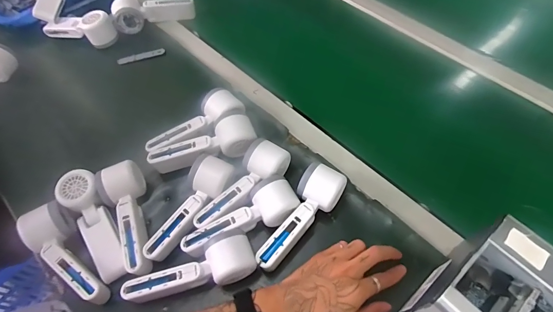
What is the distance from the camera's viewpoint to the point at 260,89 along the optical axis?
659 millimetres

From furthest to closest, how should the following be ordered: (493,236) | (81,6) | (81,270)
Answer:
(81,6)
(81,270)
(493,236)

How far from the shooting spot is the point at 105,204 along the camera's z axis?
49.7 cm

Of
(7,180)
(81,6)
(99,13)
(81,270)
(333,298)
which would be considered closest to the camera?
(333,298)

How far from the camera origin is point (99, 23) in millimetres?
687

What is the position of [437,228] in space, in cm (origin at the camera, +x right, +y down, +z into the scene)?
(22.7, 10.2, 48.4)

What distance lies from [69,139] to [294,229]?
0.507 metres

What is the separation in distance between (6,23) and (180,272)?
0.696m

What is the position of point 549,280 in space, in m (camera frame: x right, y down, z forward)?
(0.248, 0.113, 0.311)

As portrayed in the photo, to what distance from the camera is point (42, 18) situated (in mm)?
726

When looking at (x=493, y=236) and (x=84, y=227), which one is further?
(x=84, y=227)

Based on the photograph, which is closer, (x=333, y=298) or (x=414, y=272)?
(x=333, y=298)

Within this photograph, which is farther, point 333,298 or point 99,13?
point 99,13

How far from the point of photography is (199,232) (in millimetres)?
470

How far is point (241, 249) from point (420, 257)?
24.1 cm

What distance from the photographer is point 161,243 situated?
0.462 m

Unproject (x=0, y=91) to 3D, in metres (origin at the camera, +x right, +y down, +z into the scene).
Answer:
(-0.556, -0.129, 0.689)

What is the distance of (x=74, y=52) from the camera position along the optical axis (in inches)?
30.06

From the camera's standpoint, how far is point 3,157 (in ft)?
1.946

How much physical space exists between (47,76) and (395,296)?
802 mm

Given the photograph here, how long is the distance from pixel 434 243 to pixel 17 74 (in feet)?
2.789

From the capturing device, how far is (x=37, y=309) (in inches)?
35.88

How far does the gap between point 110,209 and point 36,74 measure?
1.437 ft
